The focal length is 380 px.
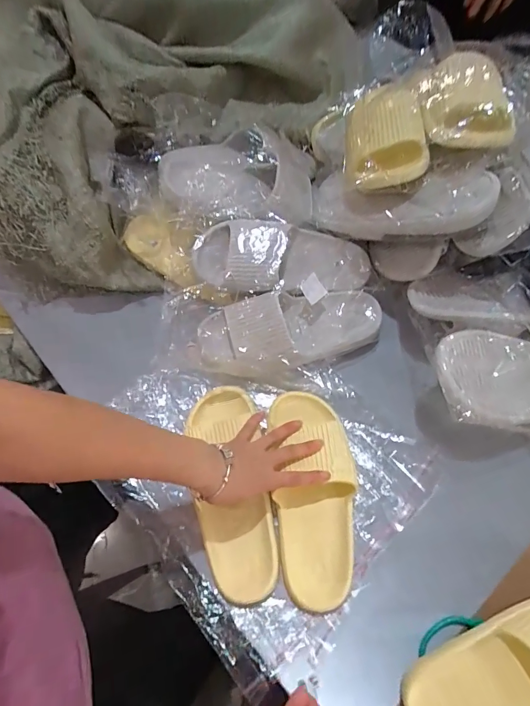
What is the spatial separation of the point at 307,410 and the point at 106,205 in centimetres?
40.5

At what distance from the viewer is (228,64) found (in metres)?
0.653

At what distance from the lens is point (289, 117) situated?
2.314ft

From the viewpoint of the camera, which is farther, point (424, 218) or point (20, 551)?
point (424, 218)

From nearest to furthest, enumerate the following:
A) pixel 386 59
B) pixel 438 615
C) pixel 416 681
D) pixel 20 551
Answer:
pixel 20 551 < pixel 416 681 < pixel 438 615 < pixel 386 59

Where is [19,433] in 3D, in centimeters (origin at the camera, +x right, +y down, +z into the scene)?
(-16.7, 5.5, 25.7)

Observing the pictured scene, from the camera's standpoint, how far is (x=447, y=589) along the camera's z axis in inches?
17.84

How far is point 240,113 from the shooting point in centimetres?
66.7

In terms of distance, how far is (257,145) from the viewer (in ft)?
1.917

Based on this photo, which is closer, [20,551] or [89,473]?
[89,473]

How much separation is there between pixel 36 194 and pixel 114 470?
43.0 cm

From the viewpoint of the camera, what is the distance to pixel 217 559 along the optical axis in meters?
0.450

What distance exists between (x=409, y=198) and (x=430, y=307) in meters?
0.143

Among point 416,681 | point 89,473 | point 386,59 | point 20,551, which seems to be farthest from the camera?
point 386,59

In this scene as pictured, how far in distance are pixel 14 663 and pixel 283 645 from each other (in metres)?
0.269

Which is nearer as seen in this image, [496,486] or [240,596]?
[240,596]

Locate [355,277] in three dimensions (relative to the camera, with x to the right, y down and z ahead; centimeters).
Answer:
(13.5, -11.2, 56.2)

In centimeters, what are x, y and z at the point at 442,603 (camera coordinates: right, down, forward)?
(21.0, 29.7, 44.8)

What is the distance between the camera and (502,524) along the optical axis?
47.3cm

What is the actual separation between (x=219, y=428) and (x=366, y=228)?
13.52 inches

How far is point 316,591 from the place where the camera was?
432mm

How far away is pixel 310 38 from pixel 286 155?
267 millimetres

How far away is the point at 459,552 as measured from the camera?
1.537 feet
